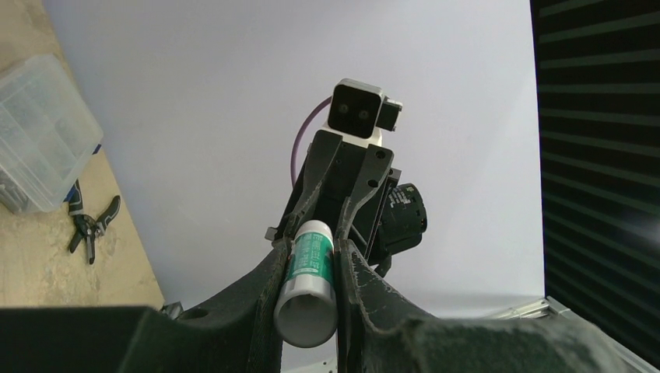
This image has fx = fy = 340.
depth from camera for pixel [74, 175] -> ~450 mm.
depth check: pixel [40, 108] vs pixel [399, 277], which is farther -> Pixel [399, 277].
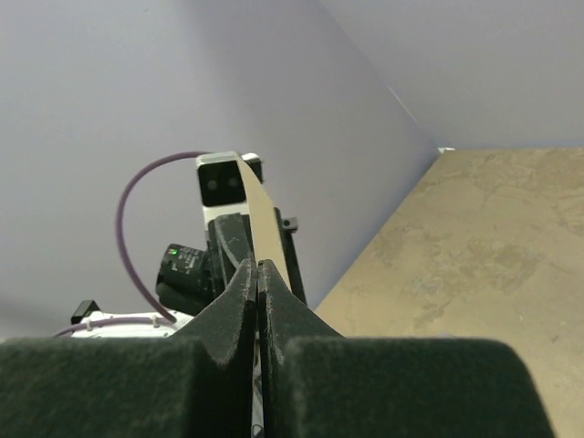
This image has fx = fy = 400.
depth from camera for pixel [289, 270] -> ~323 mm.
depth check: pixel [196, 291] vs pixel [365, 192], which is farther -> Pixel [365, 192].
